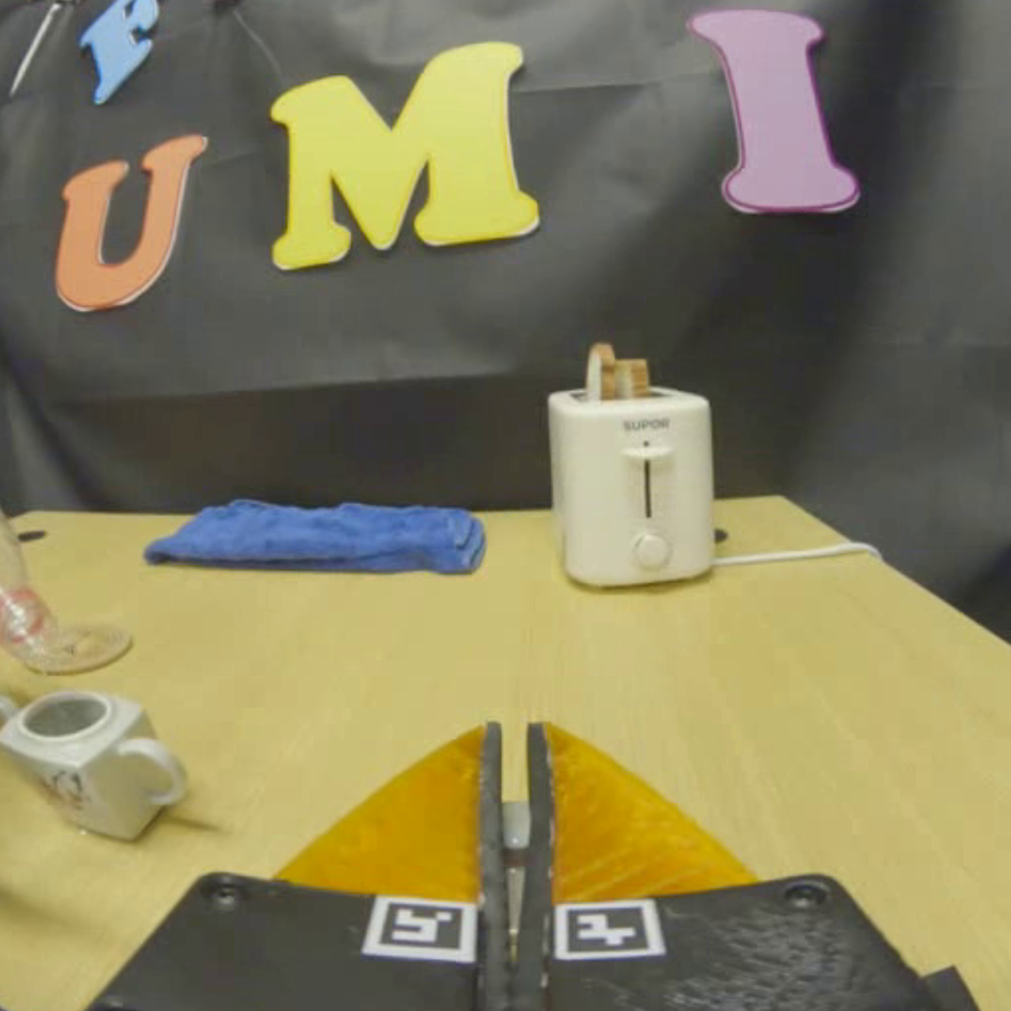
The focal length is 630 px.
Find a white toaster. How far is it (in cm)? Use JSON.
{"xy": [629, 441], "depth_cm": 47.7}
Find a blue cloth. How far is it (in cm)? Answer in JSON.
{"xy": [242, 534], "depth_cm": 62.4}
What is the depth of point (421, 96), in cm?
67.6
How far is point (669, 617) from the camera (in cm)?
43.8
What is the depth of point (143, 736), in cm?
20.3
